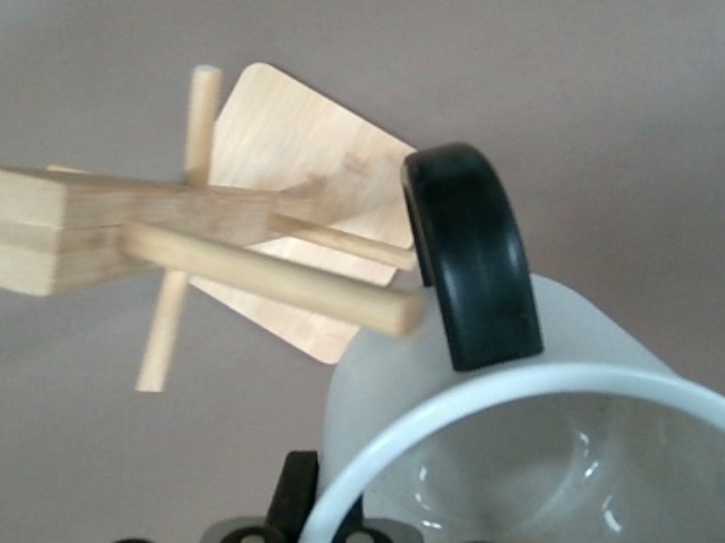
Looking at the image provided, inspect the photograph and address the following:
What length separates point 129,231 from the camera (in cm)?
17.0

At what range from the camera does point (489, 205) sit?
0.119 m

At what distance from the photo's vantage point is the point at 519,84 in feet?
1.495

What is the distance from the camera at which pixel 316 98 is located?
17.96 inches

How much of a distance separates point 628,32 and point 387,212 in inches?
7.97

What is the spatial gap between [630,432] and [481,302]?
10.1cm

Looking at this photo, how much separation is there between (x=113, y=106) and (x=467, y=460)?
0.388m

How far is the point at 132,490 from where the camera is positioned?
1.666ft

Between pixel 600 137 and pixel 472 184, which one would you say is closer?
pixel 472 184

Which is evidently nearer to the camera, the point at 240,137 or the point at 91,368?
the point at 240,137

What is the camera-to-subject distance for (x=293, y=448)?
49.4cm

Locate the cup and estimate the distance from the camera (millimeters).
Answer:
(585, 533), 195 millimeters

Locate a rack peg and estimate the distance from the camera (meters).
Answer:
(274, 280), 0.156 meters

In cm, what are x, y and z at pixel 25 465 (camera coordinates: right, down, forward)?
(-25.8, 14.8, 51.4)

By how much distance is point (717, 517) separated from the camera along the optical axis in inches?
6.01

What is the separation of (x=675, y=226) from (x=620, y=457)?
12.08 inches

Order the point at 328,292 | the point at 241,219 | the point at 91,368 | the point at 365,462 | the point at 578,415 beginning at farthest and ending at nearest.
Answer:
the point at 91,368 → the point at 241,219 → the point at 578,415 → the point at 328,292 → the point at 365,462

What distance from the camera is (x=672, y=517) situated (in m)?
0.170

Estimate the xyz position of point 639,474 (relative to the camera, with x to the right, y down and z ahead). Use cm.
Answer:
(7.7, 5.6, 18.7)
